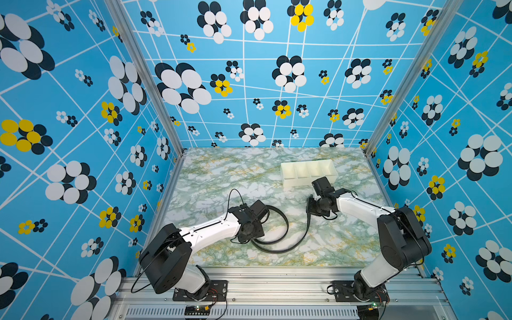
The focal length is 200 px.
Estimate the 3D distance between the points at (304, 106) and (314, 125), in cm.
15.0
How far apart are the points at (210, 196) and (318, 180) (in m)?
0.567
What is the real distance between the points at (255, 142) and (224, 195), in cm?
39.2
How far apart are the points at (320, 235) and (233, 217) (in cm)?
48.2
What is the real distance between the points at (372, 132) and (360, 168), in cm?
23.0
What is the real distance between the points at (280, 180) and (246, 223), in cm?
51.6
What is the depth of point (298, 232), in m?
0.908
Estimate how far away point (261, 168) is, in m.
1.145
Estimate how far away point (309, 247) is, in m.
0.862
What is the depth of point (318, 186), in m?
0.779
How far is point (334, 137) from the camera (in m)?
1.198
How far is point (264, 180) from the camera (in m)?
1.088
